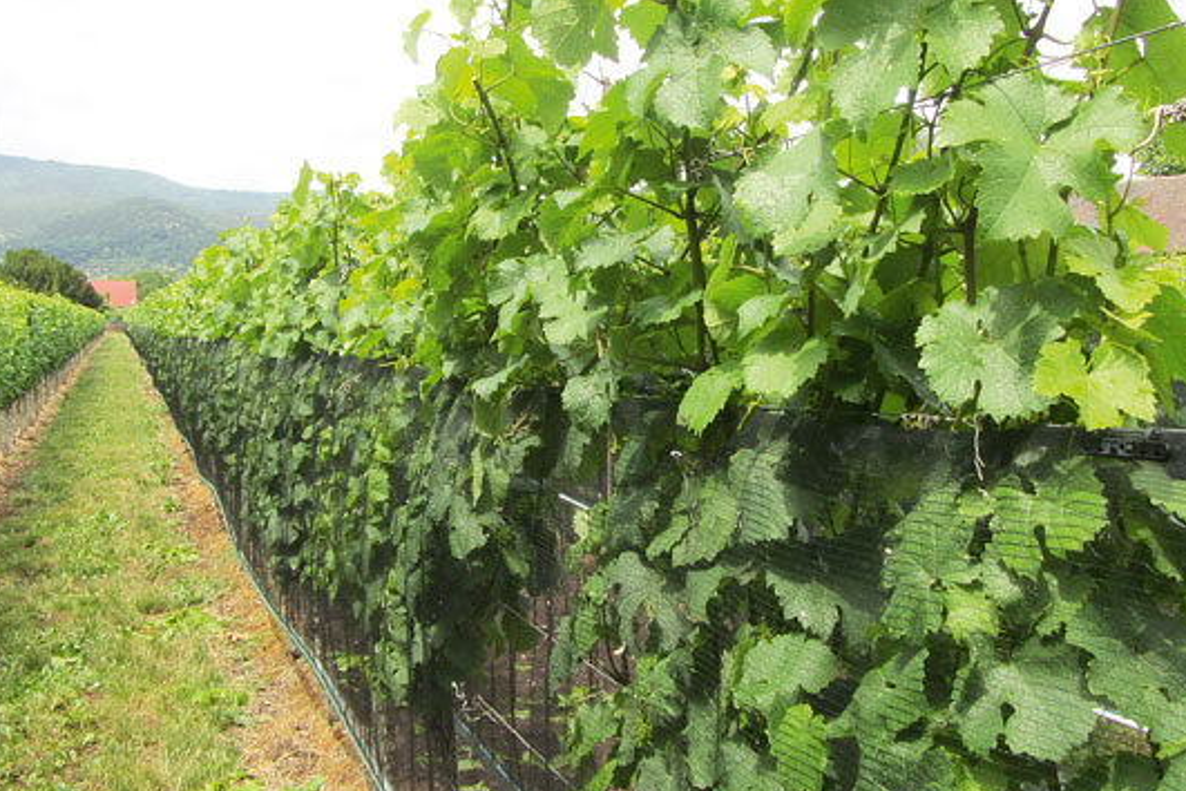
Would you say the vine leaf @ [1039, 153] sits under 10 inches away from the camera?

nope

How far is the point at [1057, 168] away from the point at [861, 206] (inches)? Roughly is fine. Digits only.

8

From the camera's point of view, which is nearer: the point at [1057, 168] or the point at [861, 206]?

point at [1057, 168]

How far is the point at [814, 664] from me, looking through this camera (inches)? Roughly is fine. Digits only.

36

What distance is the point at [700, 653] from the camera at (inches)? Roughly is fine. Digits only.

42

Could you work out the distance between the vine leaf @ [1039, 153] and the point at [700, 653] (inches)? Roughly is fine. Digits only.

22

